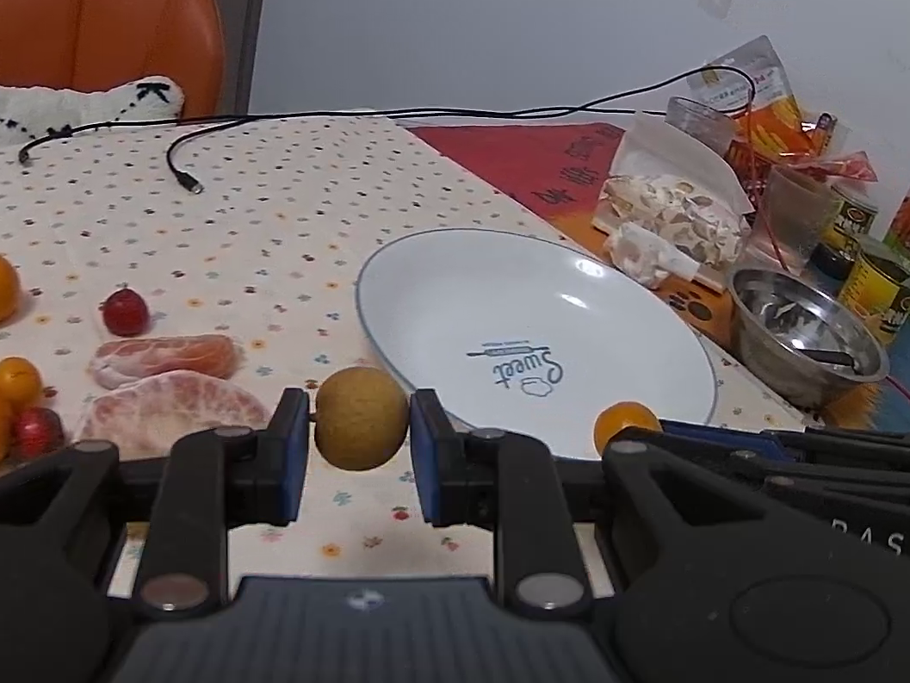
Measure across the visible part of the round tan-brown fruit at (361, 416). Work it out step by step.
True size ≈ 2.6 cm
Endpoints: (361, 367), (361, 470)
Apparent size = 470 - 367 = 103 px
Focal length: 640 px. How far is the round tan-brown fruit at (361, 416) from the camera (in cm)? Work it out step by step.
Depth = focal length × true size / apparent size = 640 × 2.6 / 103 = 16.2 cm
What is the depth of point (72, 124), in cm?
80.7
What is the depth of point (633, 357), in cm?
36.4
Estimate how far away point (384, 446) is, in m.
0.151
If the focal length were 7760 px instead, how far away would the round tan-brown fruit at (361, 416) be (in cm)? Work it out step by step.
Depth = focal length × true size / apparent size = 7760 × 2.6 / 103 = 195.9 cm
